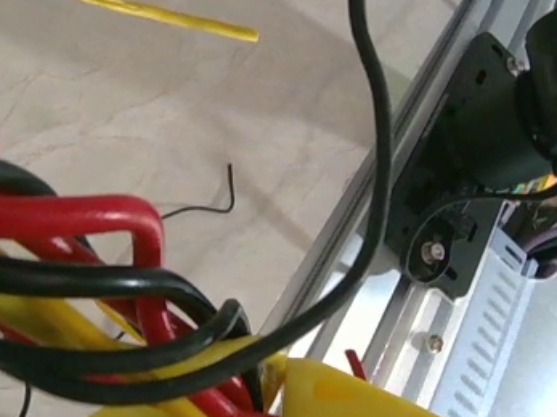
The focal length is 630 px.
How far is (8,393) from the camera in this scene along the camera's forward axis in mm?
249

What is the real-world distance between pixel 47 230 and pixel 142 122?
26.0 cm

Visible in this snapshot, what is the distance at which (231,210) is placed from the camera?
0.32 m

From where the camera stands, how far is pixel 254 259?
321 millimetres

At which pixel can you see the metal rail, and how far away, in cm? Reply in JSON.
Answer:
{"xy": [400, 340], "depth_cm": 35.6}

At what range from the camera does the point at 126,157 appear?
298 millimetres

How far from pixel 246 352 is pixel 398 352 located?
29.8 cm

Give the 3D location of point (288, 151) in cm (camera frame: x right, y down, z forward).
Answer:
(0.5, -3.2, 34.8)

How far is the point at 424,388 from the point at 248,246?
12.8 cm

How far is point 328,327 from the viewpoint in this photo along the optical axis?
33.4cm

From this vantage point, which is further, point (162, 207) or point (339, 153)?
point (339, 153)

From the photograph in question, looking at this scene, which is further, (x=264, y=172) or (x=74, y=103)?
(x=264, y=172)

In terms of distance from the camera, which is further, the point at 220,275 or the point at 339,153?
the point at 339,153

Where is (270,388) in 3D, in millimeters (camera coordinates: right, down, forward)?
(-1, 23, 83)

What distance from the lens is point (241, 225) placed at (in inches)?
12.67

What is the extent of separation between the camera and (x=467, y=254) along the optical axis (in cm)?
38.8

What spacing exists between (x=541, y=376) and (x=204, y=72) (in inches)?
10.99

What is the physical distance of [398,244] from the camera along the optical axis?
36.4 cm
